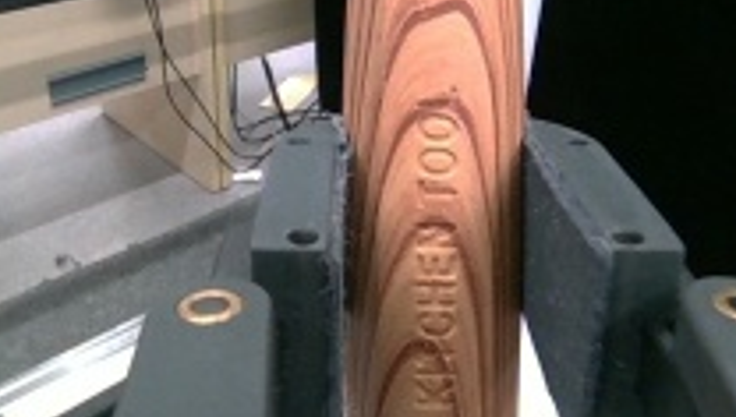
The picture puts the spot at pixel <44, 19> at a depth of 1.396 m.
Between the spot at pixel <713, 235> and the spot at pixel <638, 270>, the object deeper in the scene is the spot at pixel <713, 235>.
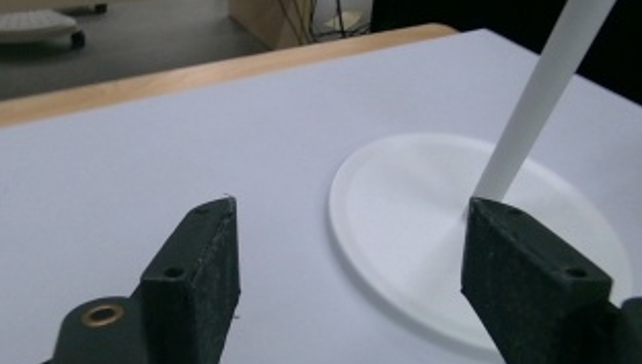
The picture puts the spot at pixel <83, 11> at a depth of 1.974 m.
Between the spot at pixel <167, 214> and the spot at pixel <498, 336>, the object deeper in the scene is the spot at pixel <167, 214>.
